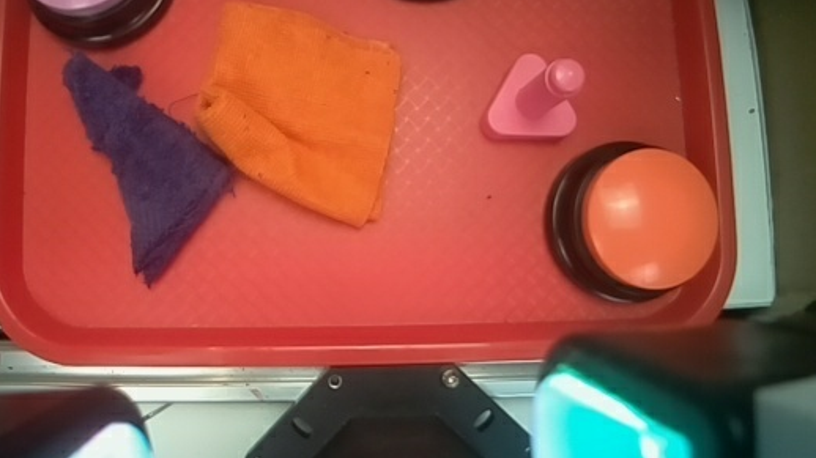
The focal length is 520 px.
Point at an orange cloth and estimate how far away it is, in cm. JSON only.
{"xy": [301, 110], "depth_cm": 27.2}
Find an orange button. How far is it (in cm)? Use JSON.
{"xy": [648, 219], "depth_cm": 25.3}
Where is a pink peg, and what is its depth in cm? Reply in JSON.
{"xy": [536, 101], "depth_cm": 26.5}
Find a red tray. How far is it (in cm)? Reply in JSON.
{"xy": [345, 295], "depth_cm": 28.7}
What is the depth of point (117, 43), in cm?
28.7
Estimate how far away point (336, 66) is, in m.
0.276
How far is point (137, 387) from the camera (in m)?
0.284
